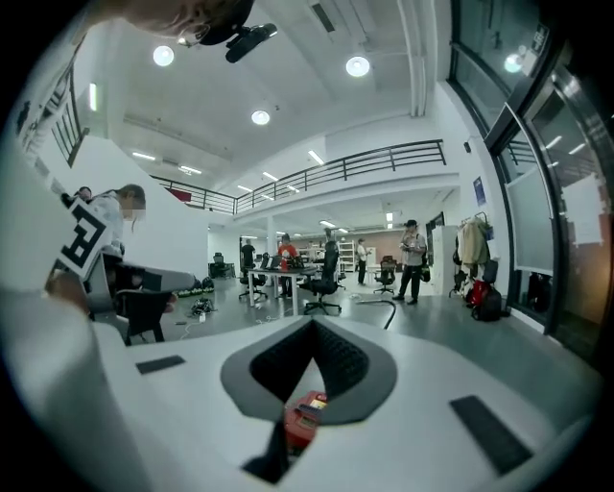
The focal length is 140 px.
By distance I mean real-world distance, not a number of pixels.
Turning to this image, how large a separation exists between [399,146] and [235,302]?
5646 mm

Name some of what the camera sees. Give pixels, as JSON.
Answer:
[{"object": "vacuum", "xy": [299, 419]}]

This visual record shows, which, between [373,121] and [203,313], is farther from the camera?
[373,121]

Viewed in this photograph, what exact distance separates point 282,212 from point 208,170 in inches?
265.28

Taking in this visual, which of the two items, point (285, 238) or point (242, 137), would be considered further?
point (242, 137)

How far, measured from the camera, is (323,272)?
2.309 m

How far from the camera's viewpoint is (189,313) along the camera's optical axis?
2020 mm

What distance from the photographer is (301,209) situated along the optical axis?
4.424 m

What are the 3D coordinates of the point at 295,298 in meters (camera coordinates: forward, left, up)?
(2.210, 0.263, -0.865)

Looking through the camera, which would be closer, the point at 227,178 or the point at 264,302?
the point at 264,302

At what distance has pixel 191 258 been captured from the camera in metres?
3.363

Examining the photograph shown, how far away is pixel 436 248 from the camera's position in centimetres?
325.3

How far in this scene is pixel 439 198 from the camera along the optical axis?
3.444 m

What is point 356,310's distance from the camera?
7.823 feet

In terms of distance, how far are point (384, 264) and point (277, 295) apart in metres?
3.094

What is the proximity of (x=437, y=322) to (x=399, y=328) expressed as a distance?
0.630 m

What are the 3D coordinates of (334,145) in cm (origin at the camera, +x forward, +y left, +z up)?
(416.7, -71.6, 322.7)

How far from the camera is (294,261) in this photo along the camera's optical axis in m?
2.795
